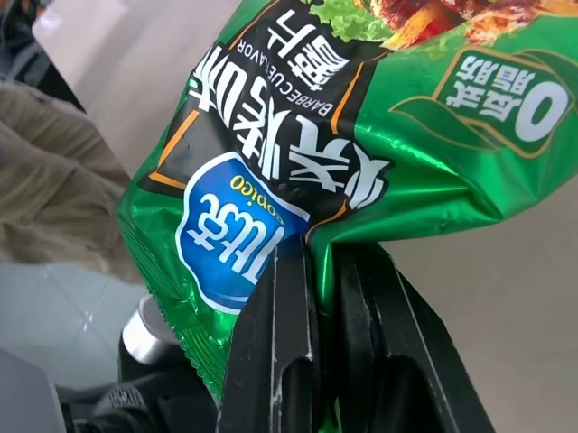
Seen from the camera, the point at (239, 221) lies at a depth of 0.107 m.
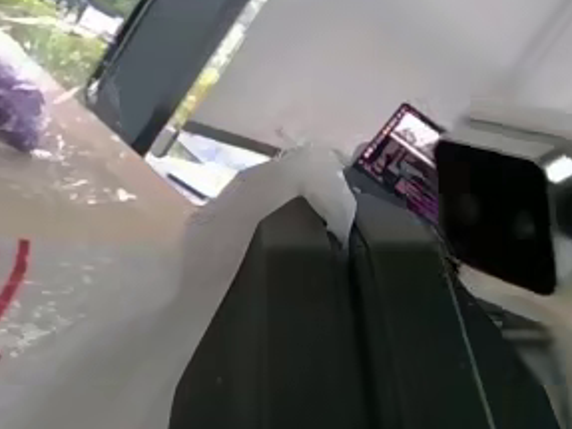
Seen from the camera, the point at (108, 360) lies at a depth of 0.104 m.
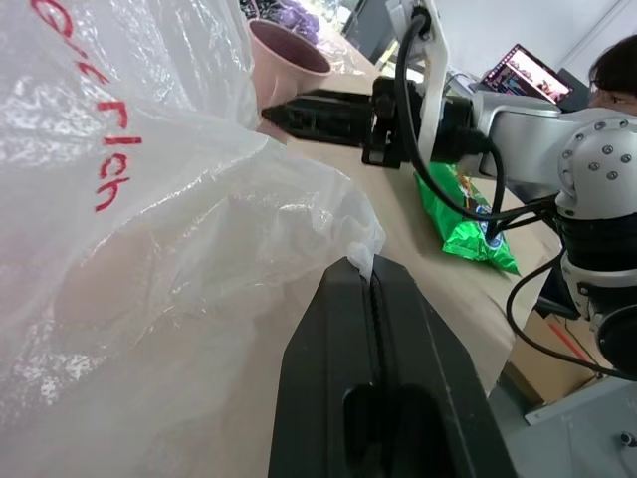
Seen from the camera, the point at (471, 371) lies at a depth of 0.064 m.
